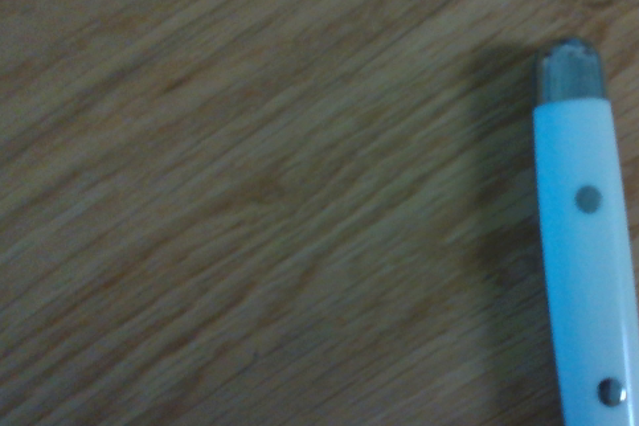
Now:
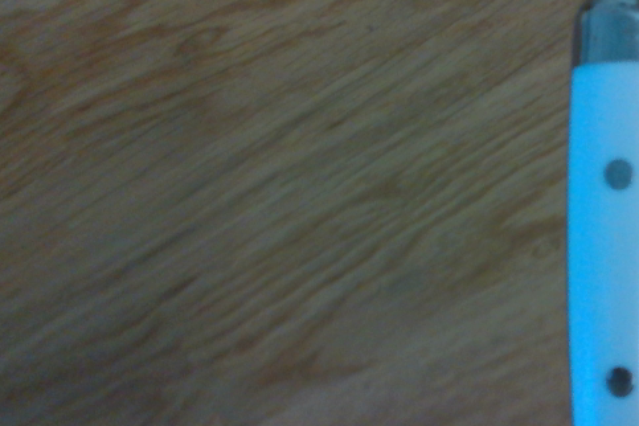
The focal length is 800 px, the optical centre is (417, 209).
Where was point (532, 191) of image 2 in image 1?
[492, 181]
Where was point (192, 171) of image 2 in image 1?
out of view
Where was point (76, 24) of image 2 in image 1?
out of view
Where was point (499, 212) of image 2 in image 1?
[443, 217]
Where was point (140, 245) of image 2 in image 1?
out of view
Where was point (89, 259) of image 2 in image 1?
out of view
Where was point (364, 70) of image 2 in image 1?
[216, 0]
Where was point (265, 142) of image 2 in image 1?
[53, 120]
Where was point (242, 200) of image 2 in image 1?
[18, 218]
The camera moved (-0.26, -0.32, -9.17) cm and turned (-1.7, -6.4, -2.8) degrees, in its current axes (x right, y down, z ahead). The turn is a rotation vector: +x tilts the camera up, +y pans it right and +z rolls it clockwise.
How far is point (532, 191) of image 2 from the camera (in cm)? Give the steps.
Same point in image 1: (492, 181)
Lens distortion: small
Without the rotation = (492, 181) rotated by (1.7, 6.4, 2.8) degrees = (586, 162)
Parallax in x = 586 - 532 = 54 px
Pixels from centre = 586 - 417 = 169 px
Depth = (focal length * move right - pixels from centre * move ahead) / parallax = (800 * (-0.26) - 169 * (-9.17)) / 54 = (-208 - (-1549.73)) / 54 = 1341.73 / 54 = 24.8 cm
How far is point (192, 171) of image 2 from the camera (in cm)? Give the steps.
Same point in image 1: out of view, so can't triangulate
Estimated depth ≈ 25.1 cm
